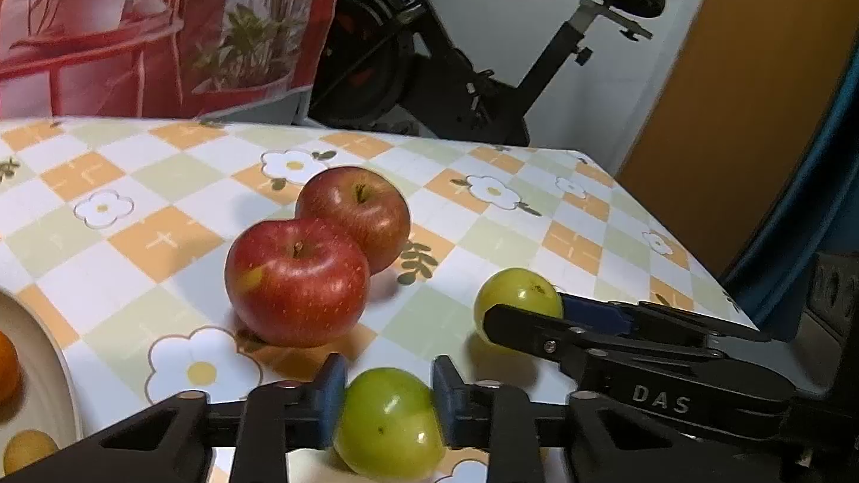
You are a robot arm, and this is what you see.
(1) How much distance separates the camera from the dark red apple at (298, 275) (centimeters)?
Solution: Approximately 18.0 cm.
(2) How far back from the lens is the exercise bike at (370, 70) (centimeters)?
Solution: 124.0 cm from the camera.
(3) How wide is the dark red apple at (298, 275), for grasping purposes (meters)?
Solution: About 0.063 m, judging by the image.
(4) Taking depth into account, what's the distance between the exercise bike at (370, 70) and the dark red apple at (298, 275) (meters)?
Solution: It's about 1.205 m.
